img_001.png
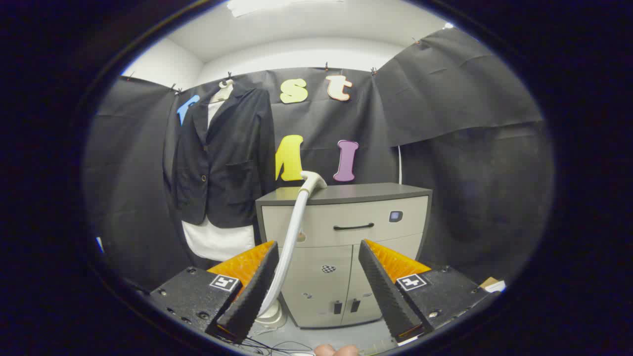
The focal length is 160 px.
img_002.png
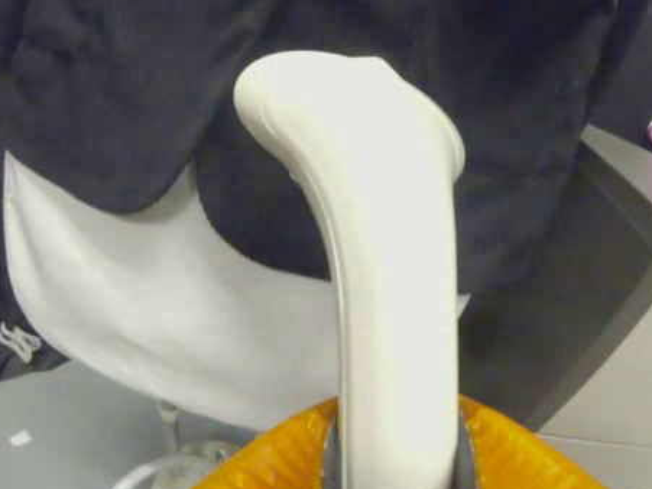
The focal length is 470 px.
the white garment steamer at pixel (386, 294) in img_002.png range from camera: 13 cm
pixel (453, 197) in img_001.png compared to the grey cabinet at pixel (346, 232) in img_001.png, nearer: the grey cabinet at pixel (346, 232) in img_001.png
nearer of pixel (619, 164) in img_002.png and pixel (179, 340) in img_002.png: pixel (619, 164) in img_002.png
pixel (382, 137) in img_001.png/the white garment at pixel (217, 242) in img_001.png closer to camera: the white garment at pixel (217, 242) in img_001.png
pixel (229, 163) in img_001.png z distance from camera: 46 cm
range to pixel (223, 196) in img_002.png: 24 cm
